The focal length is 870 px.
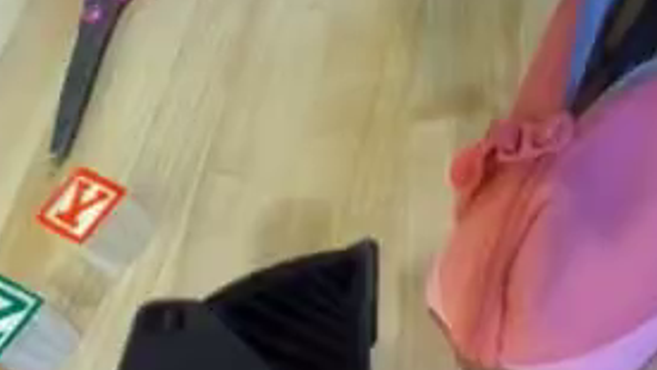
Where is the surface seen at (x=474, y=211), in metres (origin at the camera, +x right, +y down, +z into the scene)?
(0.045, 0.008, 0.267)

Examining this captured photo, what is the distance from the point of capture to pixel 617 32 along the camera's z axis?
1.088ft

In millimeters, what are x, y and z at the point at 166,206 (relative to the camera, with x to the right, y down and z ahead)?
(-71, 10, 389)

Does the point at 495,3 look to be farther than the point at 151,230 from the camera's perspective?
Yes

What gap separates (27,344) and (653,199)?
0.767ft

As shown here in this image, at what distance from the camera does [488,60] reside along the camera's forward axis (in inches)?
15.28

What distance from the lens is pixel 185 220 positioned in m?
0.381

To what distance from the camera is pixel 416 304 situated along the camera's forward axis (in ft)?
1.081

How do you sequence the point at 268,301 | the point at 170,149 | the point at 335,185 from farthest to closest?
the point at 170,149 → the point at 335,185 → the point at 268,301

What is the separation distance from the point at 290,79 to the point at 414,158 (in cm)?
8.0

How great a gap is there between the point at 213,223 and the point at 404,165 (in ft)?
0.280

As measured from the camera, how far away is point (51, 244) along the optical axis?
39.3 cm

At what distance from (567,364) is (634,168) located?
70 millimetres

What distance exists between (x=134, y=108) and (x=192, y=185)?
2.44 inches

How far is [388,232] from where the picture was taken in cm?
35.1

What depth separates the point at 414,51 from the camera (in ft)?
1.324

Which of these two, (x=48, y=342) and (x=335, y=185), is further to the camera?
(x=335, y=185)

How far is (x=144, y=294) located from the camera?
1.195 feet

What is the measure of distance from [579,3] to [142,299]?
211 mm

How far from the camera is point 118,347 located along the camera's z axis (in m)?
0.354

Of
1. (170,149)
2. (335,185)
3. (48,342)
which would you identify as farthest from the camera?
(170,149)

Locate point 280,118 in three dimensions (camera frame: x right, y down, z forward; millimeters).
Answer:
(-21, -31, 400)
